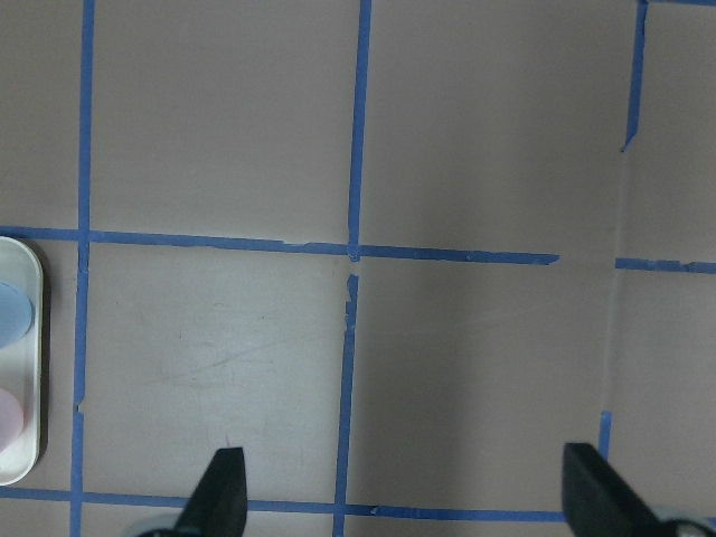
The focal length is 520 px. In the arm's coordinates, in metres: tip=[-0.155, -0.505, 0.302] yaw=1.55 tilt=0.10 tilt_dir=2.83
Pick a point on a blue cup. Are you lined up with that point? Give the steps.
Blue cup: pixel (16, 307)
Going straight down, the gripper lands at: (367, 329)
Gap right in the image ≈ -0.301 m
Gap up in the image ≈ 0.027 m
Image right, in the arm's axes = (cos(yaw), sin(yaw)) = (cos(1.55), sin(1.55)) = (0.021, 1.000)
Image up, in the arm's axes = (-sin(yaw), cos(yaw)) = (-1.000, 0.021)
Move = gap right × image right + gap up × image up = -0.301 × (0.021, 1.000) + 0.027 × (-1.000, 0.021) = (-0.033, -0.300) m
Goal = tip + move = (-0.155, -0.505) + (-0.033, -0.300) = (-0.188, -0.805) m
Length of the move = √((-0.033)² + (-0.300)²) = 0.302 m
Lined up (within 0.02 m)? 0.302 ≥ 0.02, so no
